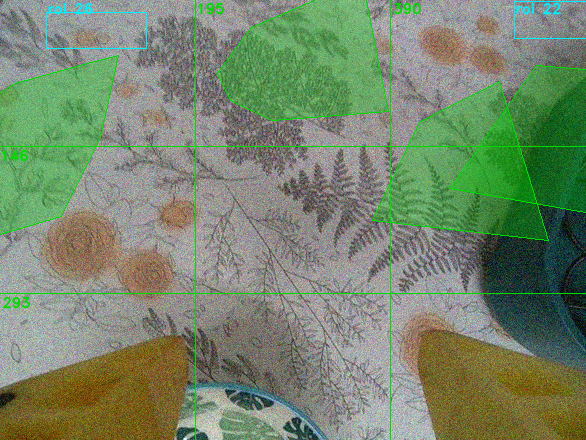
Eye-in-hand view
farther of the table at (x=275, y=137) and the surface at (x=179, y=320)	the table at (x=275, y=137)
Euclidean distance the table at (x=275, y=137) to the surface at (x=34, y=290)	17 cm
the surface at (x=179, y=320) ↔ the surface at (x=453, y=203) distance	20 cm
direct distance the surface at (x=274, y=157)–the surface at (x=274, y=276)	8 cm
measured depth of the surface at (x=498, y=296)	21 cm
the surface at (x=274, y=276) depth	21 cm
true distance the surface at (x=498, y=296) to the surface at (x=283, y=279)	13 cm
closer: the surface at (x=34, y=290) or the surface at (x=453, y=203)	the surface at (x=34, y=290)
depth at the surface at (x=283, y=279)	22 cm
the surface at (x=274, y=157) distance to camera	24 cm
